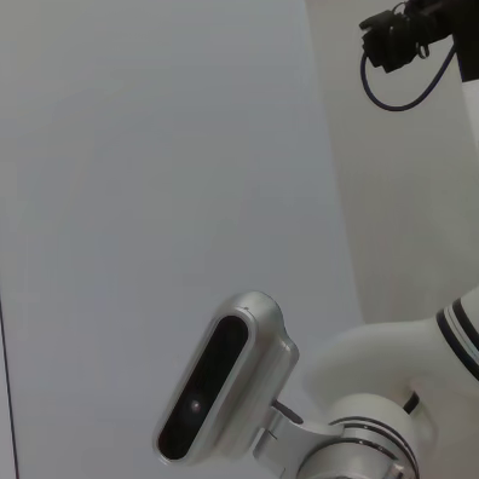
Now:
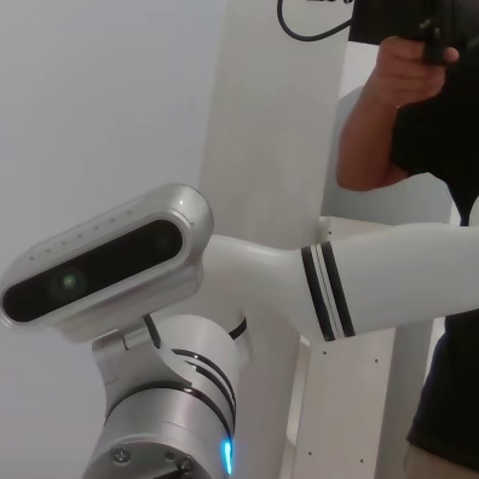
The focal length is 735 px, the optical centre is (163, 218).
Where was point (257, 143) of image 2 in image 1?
[407, 214]
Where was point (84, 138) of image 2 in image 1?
[232, 272]
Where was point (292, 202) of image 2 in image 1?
[466, 261]
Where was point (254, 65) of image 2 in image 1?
[377, 142]
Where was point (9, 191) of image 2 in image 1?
[181, 342]
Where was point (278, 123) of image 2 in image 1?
[422, 188]
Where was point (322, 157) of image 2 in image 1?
out of view
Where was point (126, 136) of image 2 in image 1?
[270, 257]
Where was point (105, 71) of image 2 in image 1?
[233, 207]
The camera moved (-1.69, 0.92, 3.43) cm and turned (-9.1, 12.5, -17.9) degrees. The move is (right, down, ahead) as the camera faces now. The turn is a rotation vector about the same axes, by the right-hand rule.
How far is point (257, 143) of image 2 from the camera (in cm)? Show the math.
Match in image 1: (407, 214)
Lens distortion: small
Without the rotation = (407, 214) rotated by (9.1, -12.5, 17.9) degrees = (249, 149)
Disparity in x = 249 − 257 = -8 px, too small to triangulate
Depth ≈ 175.4 cm
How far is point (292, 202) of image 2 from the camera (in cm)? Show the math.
Match in image 1: (466, 261)
Lens distortion: small
Without the rotation = (466, 261) rotated by (9.1, -12.5, 17.9) degrees = (284, 208)
Disparity in x = 284 − 292 = -8 px, too small to triangulate
Depth ≈ 176.2 cm
